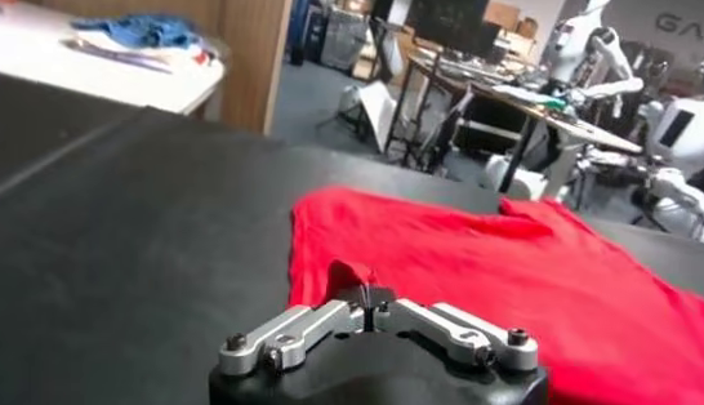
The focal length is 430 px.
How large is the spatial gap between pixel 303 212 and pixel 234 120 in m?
0.821

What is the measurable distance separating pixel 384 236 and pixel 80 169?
323 millimetres

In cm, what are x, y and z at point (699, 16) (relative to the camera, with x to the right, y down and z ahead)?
(511.8, -274.1, 616.2)

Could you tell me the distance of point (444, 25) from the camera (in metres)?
2.159

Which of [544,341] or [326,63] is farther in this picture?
[326,63]

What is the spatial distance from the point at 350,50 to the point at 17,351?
6.359m

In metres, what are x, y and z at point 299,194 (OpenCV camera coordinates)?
(-0.063, -0.010, 0.511)

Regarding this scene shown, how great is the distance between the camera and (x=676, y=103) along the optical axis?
1862mm

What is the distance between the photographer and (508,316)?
38.8cm

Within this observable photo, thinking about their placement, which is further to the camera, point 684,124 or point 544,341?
point 684,124

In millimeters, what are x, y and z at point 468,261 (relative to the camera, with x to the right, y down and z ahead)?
(124, 62, 453)

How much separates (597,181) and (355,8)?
4.420 meters

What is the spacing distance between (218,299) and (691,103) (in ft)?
7.214

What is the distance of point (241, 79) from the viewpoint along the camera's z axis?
115.5cm

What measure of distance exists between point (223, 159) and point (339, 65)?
6.088 meters

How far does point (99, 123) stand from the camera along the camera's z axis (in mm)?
533

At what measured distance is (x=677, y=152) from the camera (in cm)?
179.9

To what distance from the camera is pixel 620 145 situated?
5.441ft

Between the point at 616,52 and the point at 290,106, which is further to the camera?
the point at 290,106

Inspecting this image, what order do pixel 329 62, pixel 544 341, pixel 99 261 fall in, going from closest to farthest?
1. pixel 99 261
2. pixel 544 341
3. pixel 329 62

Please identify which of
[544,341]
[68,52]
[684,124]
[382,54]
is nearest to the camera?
[544,341]

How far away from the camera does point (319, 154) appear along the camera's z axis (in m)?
0.645

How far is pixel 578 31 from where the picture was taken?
2613 millimetres
